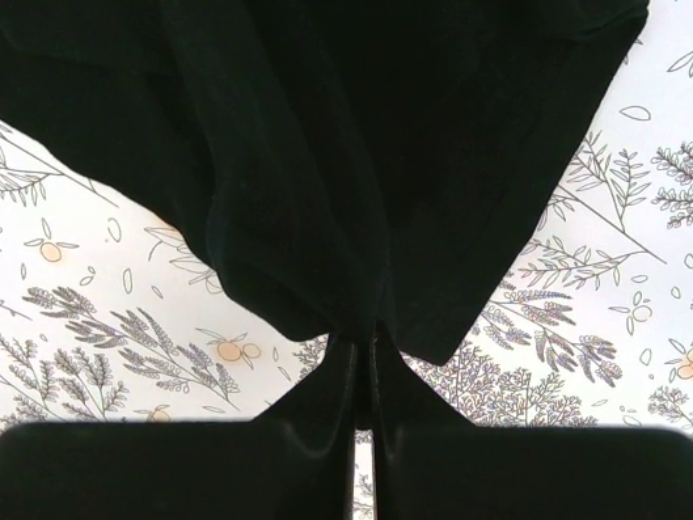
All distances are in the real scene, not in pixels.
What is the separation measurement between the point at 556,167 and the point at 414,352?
100 mm

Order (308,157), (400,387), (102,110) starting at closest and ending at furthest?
(400,387)
(308,157)
(102,110)

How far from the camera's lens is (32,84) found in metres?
0.194

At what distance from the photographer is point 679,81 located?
17.7cm

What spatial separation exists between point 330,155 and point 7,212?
14.7cm

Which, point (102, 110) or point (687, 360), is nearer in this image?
point (102, 110)

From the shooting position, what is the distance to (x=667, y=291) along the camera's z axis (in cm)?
21.2

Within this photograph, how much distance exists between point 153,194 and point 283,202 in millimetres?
67

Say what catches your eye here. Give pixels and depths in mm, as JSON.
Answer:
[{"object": "black t-shirt", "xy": [343, 115], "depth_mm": 183}]

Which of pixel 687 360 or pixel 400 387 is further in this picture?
pixel 687 360

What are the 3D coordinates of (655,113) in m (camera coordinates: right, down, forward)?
(0.113, -0.054, 0.182)

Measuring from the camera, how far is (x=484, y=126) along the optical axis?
18.6cm

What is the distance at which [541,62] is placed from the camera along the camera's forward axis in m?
0.173

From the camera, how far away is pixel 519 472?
0.104 ft

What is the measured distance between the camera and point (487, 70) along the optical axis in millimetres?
176

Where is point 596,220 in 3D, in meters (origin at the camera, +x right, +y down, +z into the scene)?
(0.101, -0.016, 0.202)

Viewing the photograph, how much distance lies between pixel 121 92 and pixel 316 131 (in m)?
0.075

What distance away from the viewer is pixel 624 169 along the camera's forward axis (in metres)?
0.192
